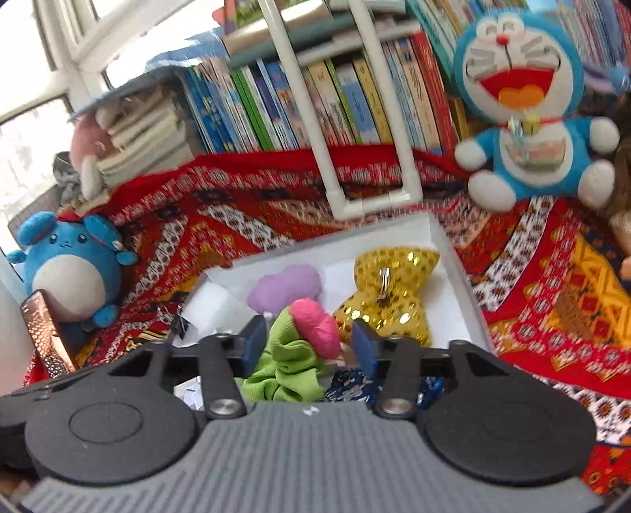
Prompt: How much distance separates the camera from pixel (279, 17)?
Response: around 28.8 cm

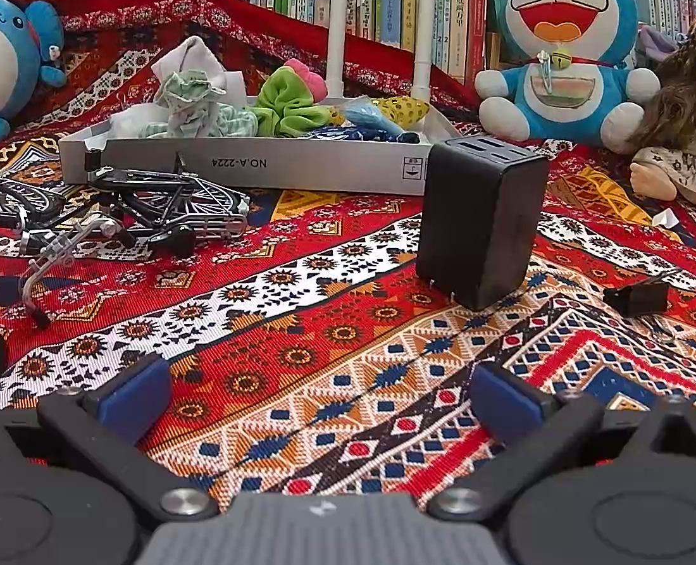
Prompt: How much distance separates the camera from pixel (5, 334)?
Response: around 15.6 cm

